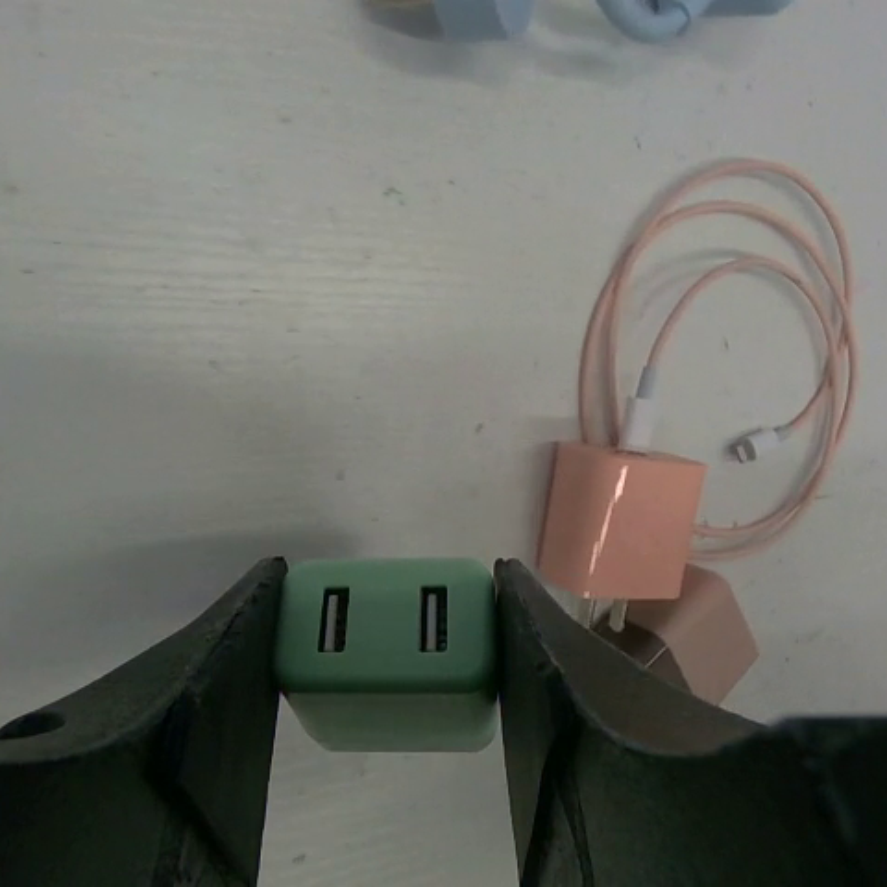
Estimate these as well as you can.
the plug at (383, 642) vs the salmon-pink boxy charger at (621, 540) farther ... the salmon-pink boxy charger
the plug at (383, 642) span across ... 3.6 centimeters
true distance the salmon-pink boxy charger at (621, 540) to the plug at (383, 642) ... 10.6 centimeters
